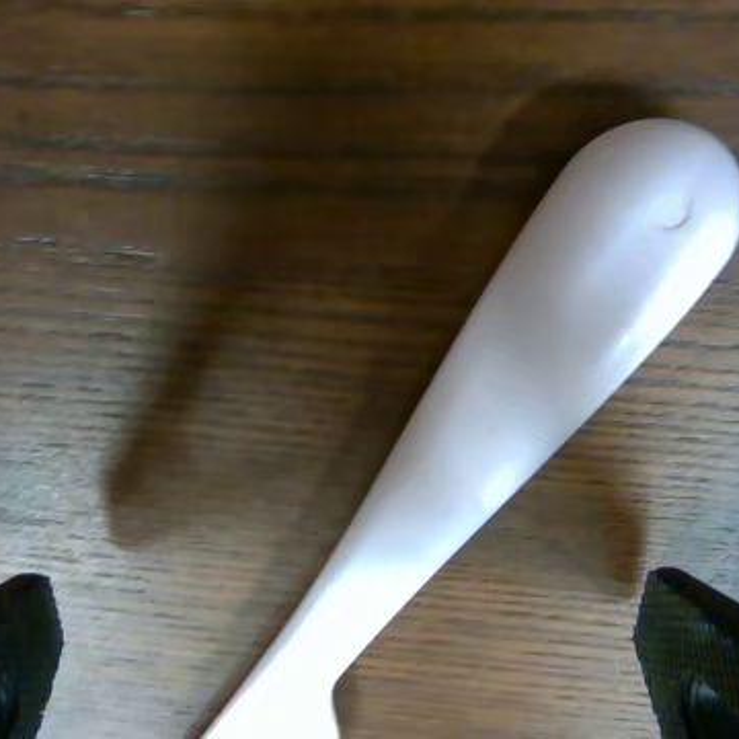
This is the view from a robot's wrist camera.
fingertip-to-spoon at <623, 249> lateral offset ... 31mm to the right
the spoon at <623, 249> vertical offset from gripper line, end-effector frame ... 52mm up
